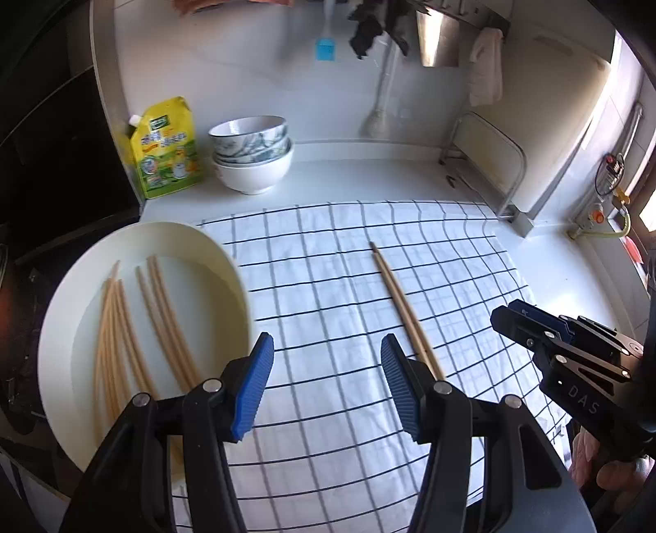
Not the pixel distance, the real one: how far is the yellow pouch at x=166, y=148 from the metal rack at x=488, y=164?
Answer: Straight line: 24.3 inches.
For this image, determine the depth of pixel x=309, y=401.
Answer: About 9.0 inches.
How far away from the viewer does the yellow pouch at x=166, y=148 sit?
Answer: I'd say 13.3 inches.
